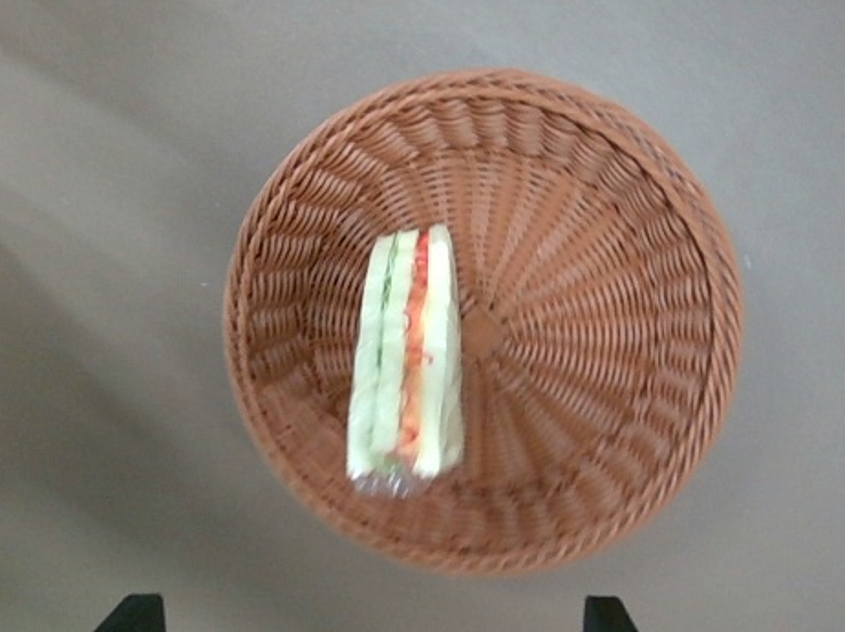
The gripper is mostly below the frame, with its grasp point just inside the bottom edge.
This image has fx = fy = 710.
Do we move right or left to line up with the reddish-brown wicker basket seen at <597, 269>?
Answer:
Right.
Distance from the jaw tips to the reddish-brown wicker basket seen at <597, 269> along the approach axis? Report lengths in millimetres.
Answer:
About 276 mm.
